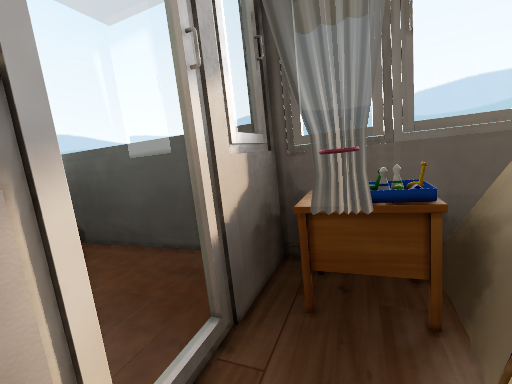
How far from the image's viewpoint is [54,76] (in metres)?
8.06

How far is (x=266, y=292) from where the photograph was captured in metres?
1.34

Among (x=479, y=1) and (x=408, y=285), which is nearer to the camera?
(x=408, y=285)

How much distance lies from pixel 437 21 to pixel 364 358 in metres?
8.20

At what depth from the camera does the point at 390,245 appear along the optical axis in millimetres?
968

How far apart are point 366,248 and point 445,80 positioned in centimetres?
747.0

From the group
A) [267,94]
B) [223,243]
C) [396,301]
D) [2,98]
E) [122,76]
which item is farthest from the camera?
[122,76]

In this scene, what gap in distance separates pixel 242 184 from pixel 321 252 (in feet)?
1.57

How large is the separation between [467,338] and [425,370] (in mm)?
250

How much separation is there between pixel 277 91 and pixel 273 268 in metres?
1.13

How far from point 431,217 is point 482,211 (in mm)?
457

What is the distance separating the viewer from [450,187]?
53.14 inches

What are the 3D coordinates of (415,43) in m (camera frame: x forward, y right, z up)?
(6.367, 4.084, 3.802)

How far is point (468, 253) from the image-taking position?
42.75 inches

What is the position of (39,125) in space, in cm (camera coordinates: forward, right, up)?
(45.6, -39.7, 12.2)

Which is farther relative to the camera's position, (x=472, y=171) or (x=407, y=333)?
(x=472, y=171)

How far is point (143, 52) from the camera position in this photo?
31.343 feet

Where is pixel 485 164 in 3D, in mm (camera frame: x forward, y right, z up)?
(1276, 1178, 141)

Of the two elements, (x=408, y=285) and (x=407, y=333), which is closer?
(x=407, y=333)

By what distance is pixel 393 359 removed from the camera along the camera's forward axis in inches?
33.36

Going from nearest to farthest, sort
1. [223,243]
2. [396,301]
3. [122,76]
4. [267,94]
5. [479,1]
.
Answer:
[223,243], [396,301], [267,94], [479,1], [122,76]

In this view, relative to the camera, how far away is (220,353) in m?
0.96

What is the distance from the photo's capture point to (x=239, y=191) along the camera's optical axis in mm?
1175
